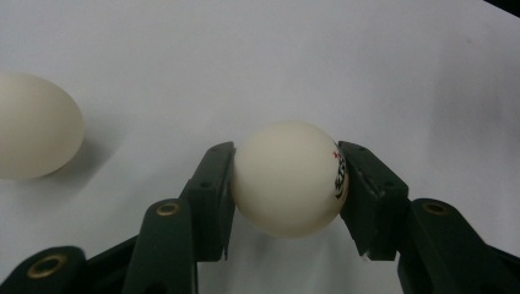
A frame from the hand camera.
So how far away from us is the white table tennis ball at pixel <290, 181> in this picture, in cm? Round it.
6 centimeters

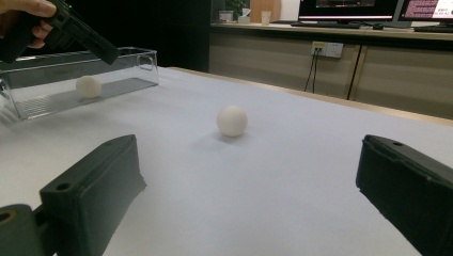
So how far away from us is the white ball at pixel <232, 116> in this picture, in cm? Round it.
28 centimeters

